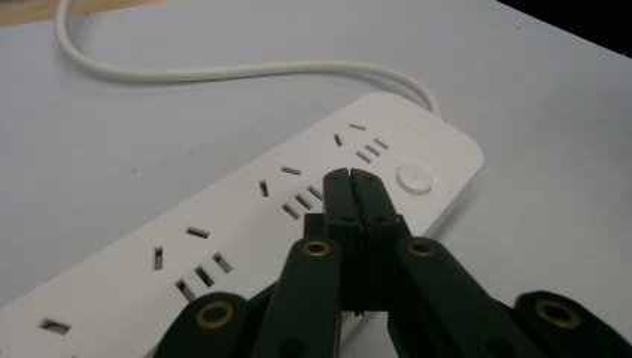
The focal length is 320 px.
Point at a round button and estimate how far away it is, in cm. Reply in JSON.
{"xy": [415, 181], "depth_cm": 13.0}
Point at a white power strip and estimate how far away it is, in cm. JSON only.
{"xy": [212, 248], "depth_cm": 10.3}
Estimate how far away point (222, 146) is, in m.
0.175
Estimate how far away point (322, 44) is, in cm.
25.9
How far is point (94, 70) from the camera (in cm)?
20.3
